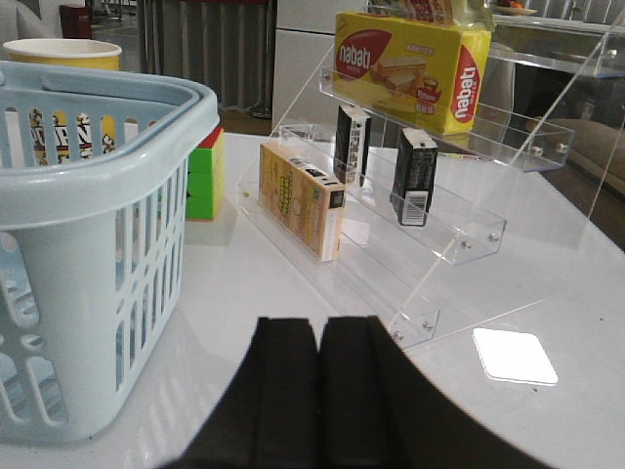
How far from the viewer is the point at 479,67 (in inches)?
17.15

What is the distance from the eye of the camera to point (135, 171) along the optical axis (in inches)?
8.33

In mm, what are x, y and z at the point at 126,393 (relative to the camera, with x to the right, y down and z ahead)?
(-116, 108, 308)

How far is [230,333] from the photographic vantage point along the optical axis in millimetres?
399

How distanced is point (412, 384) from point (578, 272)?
53.6 centimetres

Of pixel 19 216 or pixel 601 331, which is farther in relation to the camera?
pixel 601 331

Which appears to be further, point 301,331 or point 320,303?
point 320,303

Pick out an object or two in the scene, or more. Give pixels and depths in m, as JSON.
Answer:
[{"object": "colour cube", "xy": [206, 176], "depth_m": 0.548}, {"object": "yellow carton", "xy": [301, 200], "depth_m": 0.513}, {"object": "yellow nabati box", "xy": [411, 64], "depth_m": 0.462}]

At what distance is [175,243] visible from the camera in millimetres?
365

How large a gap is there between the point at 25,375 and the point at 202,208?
0.330 metres

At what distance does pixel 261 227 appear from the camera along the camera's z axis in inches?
22.58

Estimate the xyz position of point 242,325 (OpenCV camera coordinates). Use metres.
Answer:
(-0.057, 0.087, 0.409)

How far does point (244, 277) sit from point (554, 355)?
28.4 centimetres

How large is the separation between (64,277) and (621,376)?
41.1 centimetres

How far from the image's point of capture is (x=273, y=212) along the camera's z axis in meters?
0.576

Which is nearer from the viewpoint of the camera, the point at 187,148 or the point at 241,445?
the point at 241,445

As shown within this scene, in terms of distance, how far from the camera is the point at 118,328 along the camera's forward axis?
0.293 m

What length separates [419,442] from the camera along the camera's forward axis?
2.83 inches
